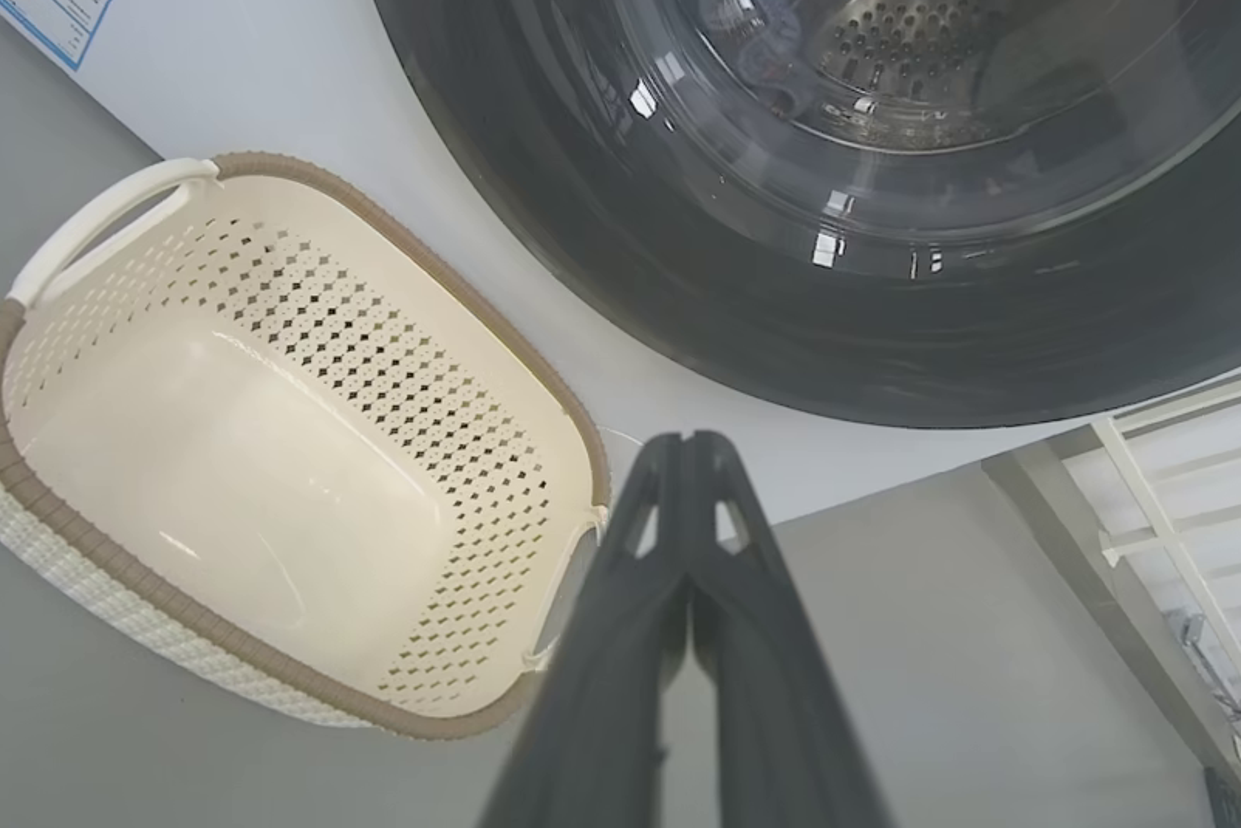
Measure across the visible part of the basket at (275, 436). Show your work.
Real span ≈ 28.5 cm
Endpoints: (28, 264), (542, 623)
Span in pixels = sqrt((542 - 28)^2 + (623 - 264)^2) = 627 px
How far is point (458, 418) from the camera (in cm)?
48.9
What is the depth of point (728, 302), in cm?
37.0
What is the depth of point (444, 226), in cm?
42.9
